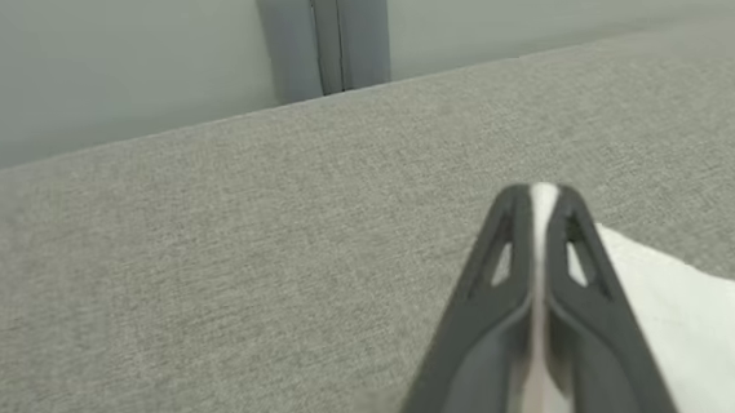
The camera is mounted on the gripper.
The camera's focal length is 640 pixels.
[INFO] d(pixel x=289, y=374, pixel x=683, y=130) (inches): 7
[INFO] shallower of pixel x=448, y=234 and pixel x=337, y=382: pixel x=337, y=382
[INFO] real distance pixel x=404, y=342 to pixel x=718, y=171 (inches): 6
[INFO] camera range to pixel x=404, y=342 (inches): 8
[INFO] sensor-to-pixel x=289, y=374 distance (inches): 7
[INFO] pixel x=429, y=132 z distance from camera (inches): 10
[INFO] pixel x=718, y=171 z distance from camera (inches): 9
